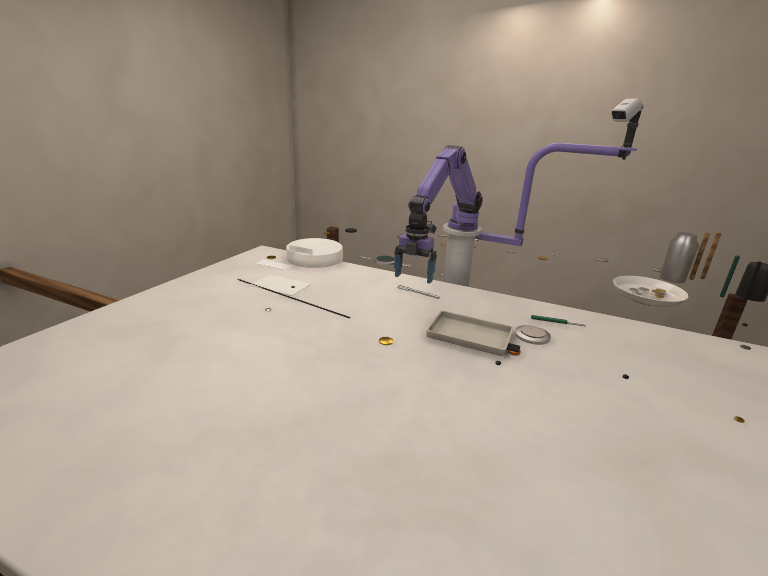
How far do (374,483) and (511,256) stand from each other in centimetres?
247.8

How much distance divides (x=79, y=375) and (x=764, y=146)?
3.200 meters

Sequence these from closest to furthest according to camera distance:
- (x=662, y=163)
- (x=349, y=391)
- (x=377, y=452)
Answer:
(x=377, y=452) → (x=349, y=391) → (x=662, y=163)

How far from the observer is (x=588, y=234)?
2756 millimetres

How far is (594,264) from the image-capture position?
280.3 cm

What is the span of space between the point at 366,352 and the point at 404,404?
0.814 feet

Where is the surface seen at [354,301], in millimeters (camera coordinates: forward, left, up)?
(1534, 107, -49)

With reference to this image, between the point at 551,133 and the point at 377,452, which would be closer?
the point at 377,452

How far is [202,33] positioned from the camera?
2454mm

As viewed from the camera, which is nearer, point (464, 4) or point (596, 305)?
point (464, 4)

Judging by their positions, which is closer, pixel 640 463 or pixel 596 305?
pixel 640 463

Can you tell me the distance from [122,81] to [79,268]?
95.3 centimetres

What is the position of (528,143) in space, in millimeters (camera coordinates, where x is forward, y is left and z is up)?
(2718, -933, 933)

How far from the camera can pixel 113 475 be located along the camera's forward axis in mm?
782

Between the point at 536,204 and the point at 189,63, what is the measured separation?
2296mm

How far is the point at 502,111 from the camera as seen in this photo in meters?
2.717

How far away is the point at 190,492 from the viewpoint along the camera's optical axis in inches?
29.74

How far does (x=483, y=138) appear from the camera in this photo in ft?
9.250

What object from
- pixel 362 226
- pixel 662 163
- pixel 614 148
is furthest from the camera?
pixel 362 226

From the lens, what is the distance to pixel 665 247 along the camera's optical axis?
2.602 meters

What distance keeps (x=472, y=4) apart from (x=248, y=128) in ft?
5.428

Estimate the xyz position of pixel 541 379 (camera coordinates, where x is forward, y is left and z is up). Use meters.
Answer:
(1.132, -0.424, -0.246)

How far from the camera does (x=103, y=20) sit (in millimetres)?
1959
